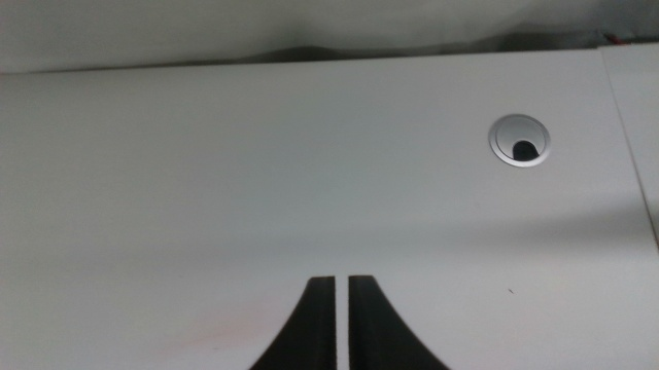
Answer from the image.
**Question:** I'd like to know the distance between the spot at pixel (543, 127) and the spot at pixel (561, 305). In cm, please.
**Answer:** 16.9 cm

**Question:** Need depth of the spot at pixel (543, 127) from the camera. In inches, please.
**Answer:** 17.7 in

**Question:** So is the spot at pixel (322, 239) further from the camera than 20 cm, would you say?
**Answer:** yes

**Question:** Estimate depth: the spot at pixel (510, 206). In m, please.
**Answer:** 0.423 m

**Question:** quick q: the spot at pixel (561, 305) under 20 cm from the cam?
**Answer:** no

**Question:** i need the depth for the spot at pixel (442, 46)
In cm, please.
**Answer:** 52.2 cm

